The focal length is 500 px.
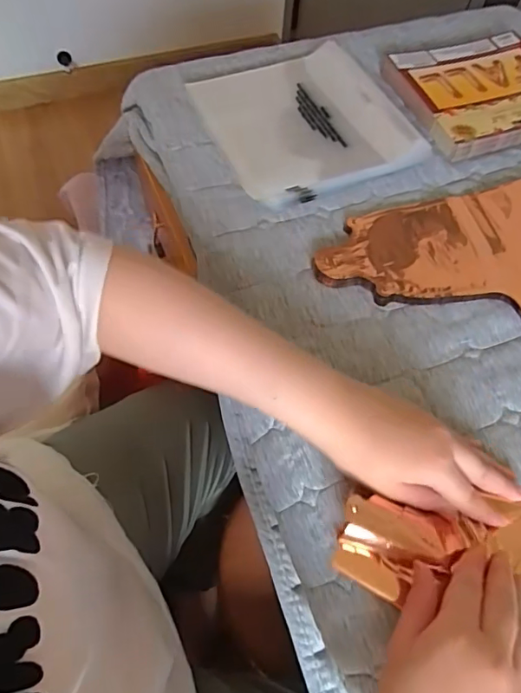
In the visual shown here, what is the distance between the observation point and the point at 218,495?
0.709 meters

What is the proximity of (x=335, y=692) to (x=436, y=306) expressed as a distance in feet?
1.258

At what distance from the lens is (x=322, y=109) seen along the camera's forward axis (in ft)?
1.891

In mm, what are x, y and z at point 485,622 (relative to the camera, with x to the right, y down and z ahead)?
(137, 168, 299)

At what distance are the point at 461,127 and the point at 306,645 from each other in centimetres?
57.6

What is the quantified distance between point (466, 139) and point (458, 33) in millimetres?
243

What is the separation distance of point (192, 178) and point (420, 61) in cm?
32.4

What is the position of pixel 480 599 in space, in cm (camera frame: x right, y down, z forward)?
(14.1, 16.1, 31.4)

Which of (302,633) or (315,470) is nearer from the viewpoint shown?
(315,470)

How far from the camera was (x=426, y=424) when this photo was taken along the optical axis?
0.360m

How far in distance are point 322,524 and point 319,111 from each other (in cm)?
44.8

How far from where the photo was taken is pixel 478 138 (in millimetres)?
560

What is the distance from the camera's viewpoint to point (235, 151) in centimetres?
55.0

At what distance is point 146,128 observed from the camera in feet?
1.926

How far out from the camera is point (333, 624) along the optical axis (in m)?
0.388

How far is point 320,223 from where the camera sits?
51.7cm

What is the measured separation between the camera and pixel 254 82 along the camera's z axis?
59.5 cm

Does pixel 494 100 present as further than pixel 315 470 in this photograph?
Yes

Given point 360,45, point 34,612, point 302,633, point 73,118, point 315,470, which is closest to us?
point 34,612

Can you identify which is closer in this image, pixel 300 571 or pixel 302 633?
pixel 300 571

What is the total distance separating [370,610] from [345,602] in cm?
2.3

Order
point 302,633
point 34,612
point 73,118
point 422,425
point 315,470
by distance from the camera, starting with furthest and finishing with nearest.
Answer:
point 73,118, point 302,633, point 315,470, point 422,425, point 34,612

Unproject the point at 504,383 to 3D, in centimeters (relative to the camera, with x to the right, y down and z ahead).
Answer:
(21.8, 3.3, 44.1)
